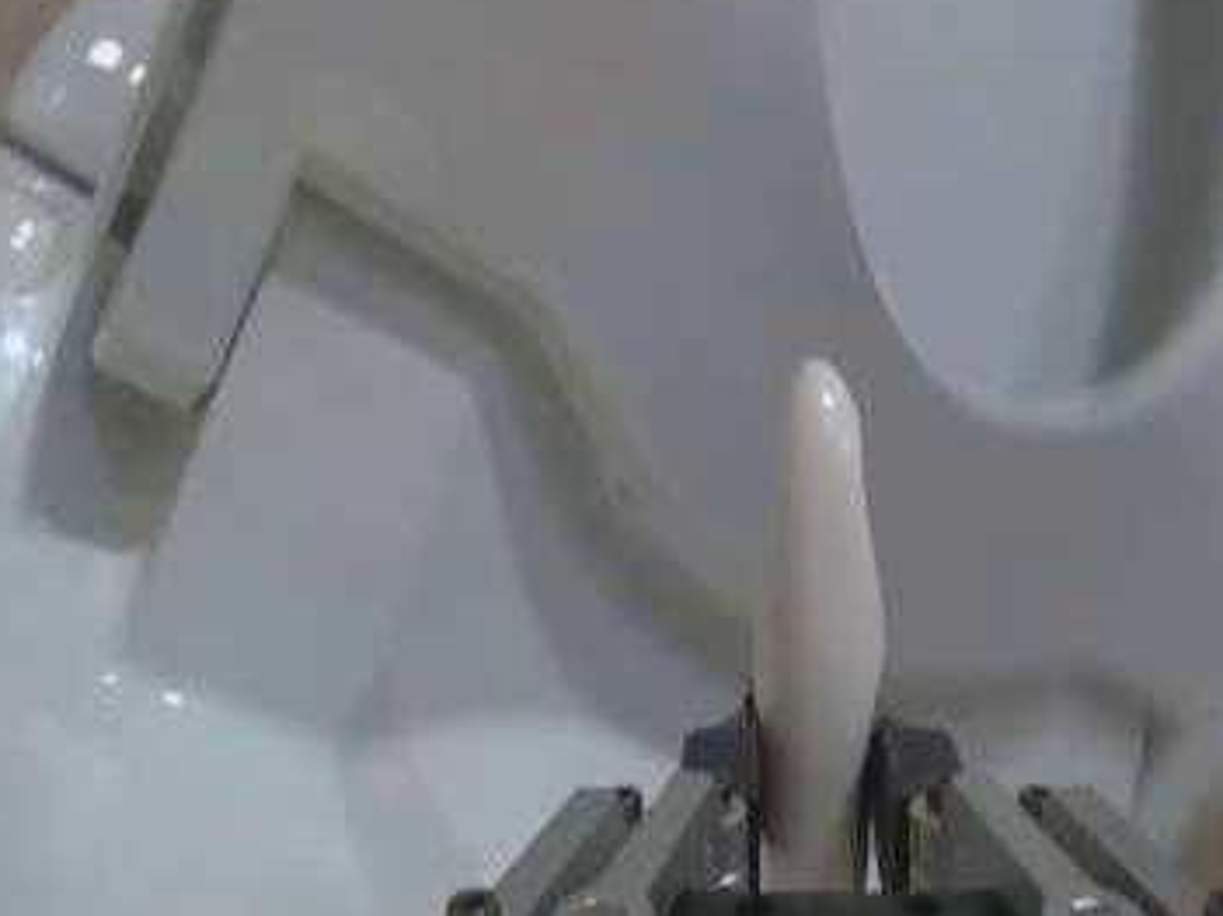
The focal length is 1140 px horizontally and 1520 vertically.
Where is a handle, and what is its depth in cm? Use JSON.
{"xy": [817, 548], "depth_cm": 17.5}
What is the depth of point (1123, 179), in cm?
39.8
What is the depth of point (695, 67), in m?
0.25
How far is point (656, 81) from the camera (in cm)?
24.6
